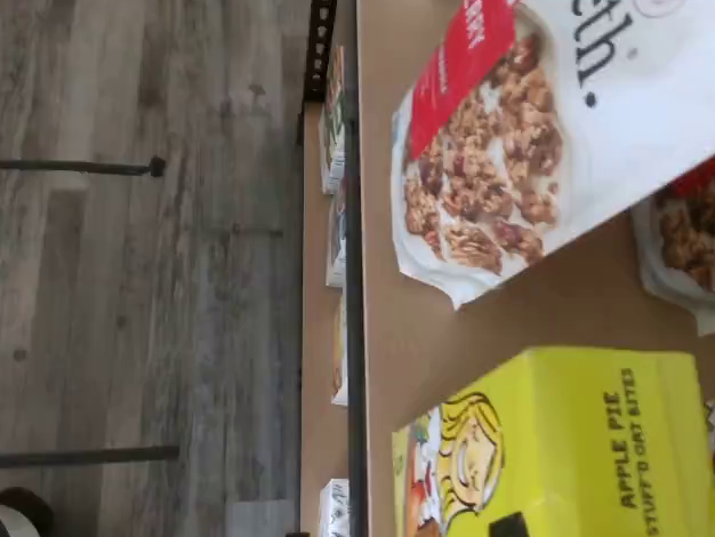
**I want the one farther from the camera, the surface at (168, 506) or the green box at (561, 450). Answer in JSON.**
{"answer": "surface at (168, 506)"}

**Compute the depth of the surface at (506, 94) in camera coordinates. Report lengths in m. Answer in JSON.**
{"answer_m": 0.251}

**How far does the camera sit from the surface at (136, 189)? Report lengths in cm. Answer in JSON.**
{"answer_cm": 114.3}

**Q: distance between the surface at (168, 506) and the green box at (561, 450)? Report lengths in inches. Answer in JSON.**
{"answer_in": 35.4}

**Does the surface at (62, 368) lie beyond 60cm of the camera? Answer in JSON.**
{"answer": true}

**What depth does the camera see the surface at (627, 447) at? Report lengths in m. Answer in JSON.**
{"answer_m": 0.170}

